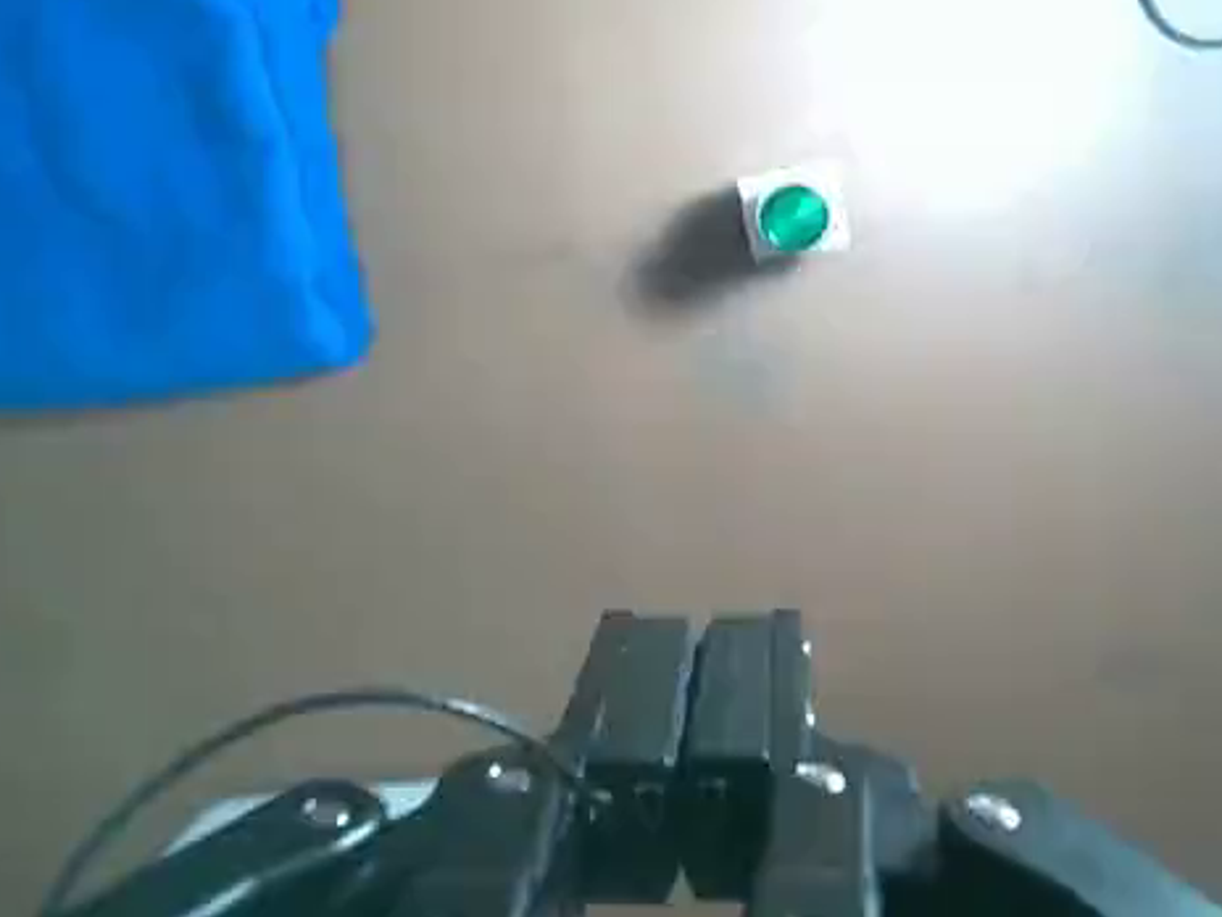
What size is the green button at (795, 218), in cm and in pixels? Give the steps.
True size ≈ 2.3 cm
Endpoints: (759, 218), (828, 218)
Size in the image = 828 − 759 = 69 px
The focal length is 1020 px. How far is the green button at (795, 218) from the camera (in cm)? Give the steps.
Depth = focal length × true size / size in the image = 1020 × 2.3 / 69 = 34.0 cm
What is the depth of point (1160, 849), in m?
0.482
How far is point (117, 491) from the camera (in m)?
0.443
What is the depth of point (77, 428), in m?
0.437
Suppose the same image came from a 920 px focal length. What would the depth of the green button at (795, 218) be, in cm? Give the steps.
Depth = focal length × true size / size in the image = 920 × 2.3 / 69 = 30.7 cm
